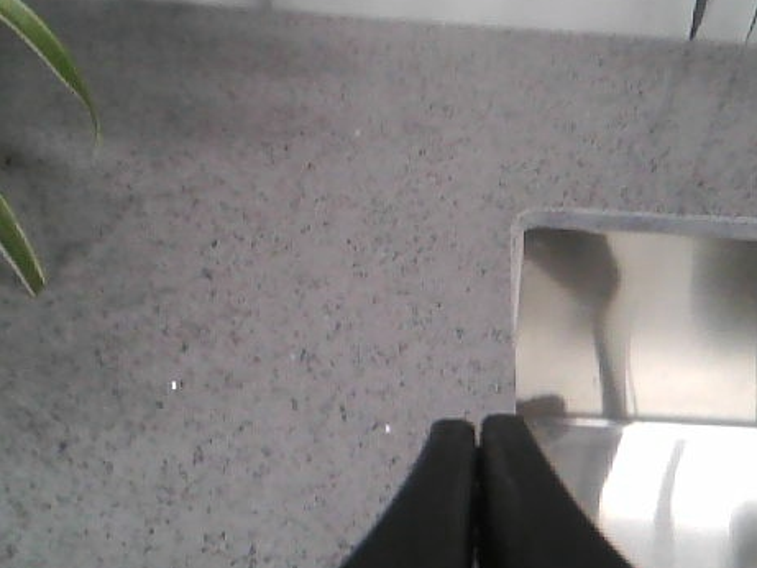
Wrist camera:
(1) Lateral offset direction of the plant relative to the TCP: left or right?
Solution: left
(2) if the hand moves 100 mm straight ahead, does it still fall short of the plant
Answer yes or no.
Solution: Yes
